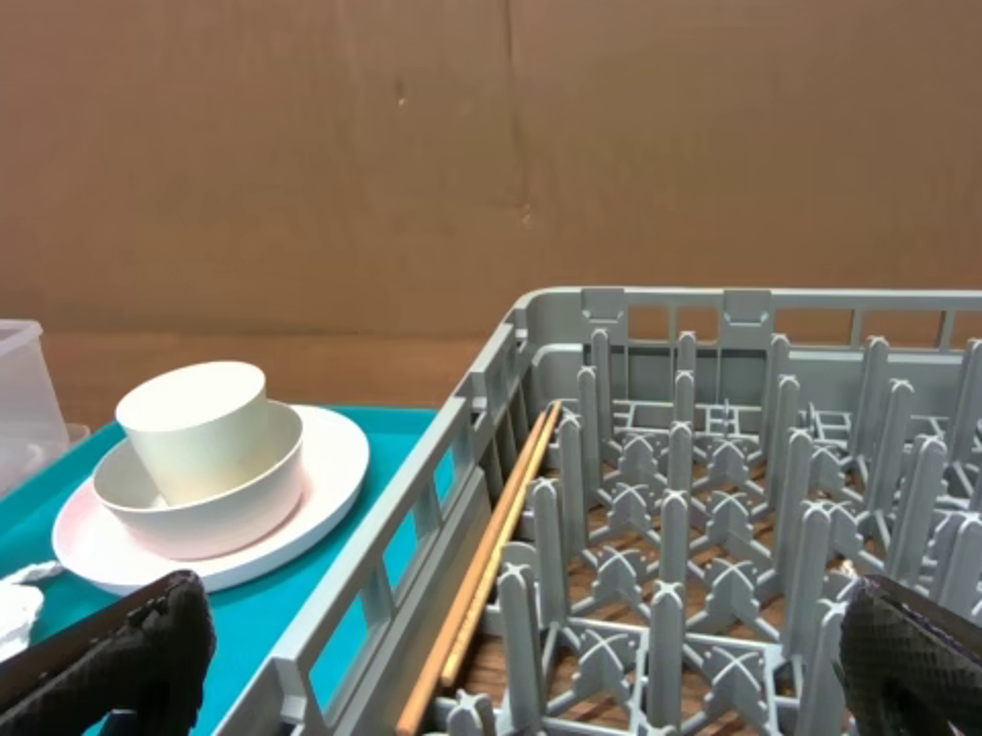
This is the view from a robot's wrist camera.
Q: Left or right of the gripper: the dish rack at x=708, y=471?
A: right
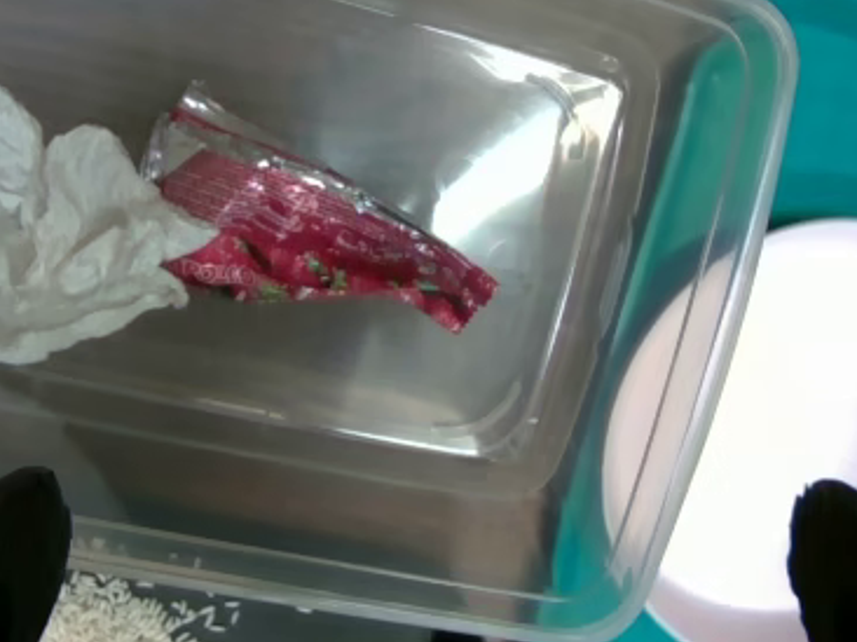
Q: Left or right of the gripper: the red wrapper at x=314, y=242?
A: left
